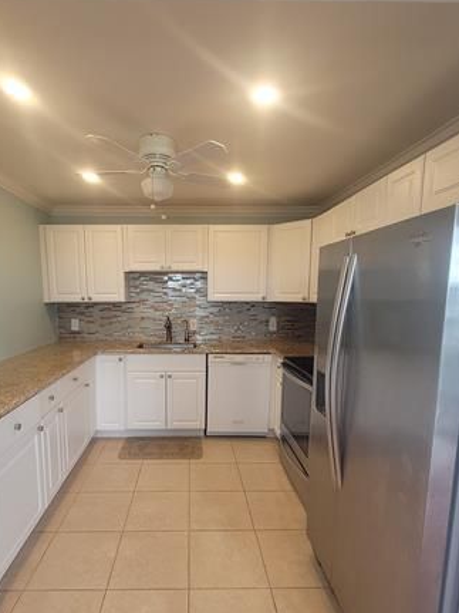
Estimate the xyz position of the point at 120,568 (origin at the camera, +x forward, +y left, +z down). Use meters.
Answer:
(1.55, 0.57, 1.35)

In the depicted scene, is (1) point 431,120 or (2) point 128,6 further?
(1) point 431,120

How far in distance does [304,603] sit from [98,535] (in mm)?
1156

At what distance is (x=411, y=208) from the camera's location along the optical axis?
1792 millimetres

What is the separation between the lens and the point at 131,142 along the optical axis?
82.2 inches

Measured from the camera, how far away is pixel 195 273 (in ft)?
11.9

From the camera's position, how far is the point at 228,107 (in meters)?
1.73

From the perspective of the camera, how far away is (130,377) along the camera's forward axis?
120 inches

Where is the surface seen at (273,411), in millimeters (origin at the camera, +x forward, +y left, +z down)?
(3161, -399, 1020)

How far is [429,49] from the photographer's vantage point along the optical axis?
1.41m

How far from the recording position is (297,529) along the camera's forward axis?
1.94 m

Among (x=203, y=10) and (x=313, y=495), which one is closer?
(x=203, y=10)

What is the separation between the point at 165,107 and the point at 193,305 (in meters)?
2.17

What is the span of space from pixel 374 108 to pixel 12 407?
2.28 metres

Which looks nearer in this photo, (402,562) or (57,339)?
(402,562)

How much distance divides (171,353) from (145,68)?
2161 millimetres

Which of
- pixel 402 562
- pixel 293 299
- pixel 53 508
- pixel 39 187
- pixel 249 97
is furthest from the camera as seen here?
pixel 293 299

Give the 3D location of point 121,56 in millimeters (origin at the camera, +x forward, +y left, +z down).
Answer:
(1343, 423, -940)

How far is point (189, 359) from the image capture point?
3104mm

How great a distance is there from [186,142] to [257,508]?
7.72 feet

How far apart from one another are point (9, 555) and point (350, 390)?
68.3 inches

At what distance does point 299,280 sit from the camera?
10.7ft

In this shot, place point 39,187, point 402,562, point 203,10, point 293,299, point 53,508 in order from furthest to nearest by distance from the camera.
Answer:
1. point 293,299
2. point 39,187
3. point 53,508
4. point 203,10
5. point 402,562
